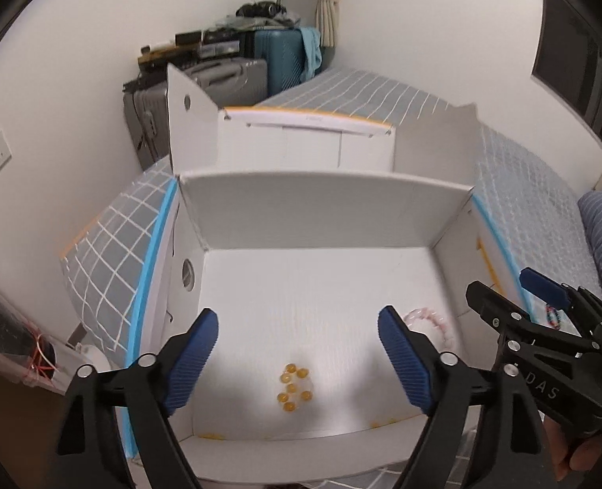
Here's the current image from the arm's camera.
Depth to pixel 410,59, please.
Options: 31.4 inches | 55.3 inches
31.4 inches
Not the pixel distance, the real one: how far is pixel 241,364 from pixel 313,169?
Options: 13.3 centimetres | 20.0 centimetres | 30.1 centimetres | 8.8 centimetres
20.0 centimetres
